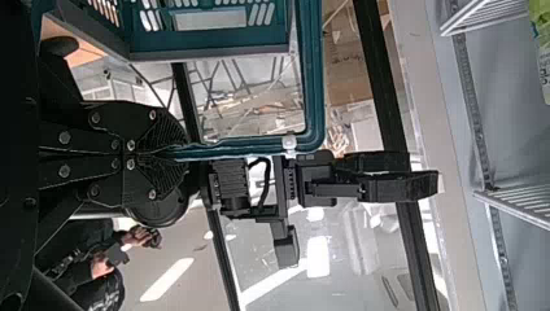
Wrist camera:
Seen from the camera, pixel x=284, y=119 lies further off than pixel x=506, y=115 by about 285 mm.
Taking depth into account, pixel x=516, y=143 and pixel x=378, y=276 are 432 mm apart.
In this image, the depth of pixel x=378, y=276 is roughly 711 mm.
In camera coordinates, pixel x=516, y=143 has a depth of 481 mm.
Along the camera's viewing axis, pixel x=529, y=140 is 478 mm out.
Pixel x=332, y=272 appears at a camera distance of 734 mm.
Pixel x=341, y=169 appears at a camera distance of 344 mm.
